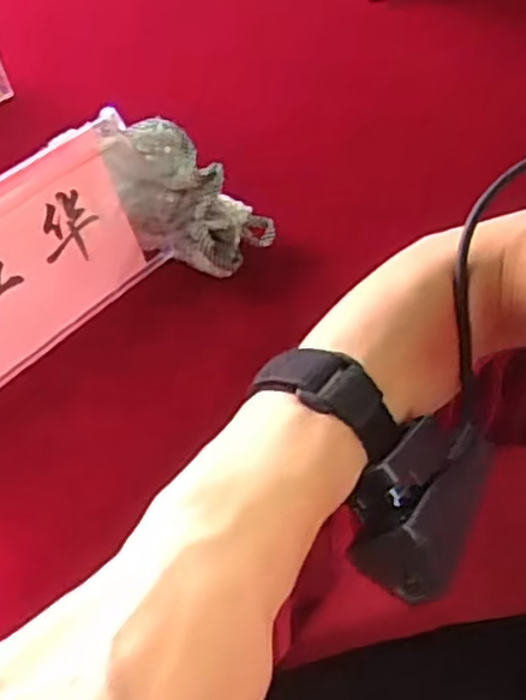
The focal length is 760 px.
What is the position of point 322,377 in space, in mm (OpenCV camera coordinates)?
(22, 10, 285)

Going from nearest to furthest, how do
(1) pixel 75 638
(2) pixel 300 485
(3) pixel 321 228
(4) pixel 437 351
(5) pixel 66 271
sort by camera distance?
(1) pixel 75 638 < (2) pixel 300 485 < (4) pixel 437 351 < (5) pixel 66 271 < (3) pixel 321 228

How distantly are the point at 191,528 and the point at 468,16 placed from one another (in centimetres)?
87.8

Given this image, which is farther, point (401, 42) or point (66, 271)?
point (401, 42)

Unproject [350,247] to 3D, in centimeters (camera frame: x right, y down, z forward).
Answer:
(13.1, -15.4, 113.9)

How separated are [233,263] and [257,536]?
269 mm

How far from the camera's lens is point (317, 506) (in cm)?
26.0

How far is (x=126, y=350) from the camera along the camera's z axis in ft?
1.587

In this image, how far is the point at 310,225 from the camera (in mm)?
1120

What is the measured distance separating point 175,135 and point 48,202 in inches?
3.58

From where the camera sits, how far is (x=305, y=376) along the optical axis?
28.4 cm

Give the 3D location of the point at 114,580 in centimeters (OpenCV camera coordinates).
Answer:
(-4.2, 6.6, 23.3)

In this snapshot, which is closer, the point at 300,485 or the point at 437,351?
the point at 300,485

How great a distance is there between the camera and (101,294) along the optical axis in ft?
1.543

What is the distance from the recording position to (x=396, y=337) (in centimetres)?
30.9

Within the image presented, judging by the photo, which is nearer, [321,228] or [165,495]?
[165,495]

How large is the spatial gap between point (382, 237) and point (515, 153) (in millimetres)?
239

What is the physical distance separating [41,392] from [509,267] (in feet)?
0.896

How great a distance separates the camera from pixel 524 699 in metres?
0.482

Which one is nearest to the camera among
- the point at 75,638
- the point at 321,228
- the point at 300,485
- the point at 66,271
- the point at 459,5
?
the point at 75,638

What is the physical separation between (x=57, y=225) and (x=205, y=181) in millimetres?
92

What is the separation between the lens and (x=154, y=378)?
0.492 meters

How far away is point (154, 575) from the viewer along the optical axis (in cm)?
23.0
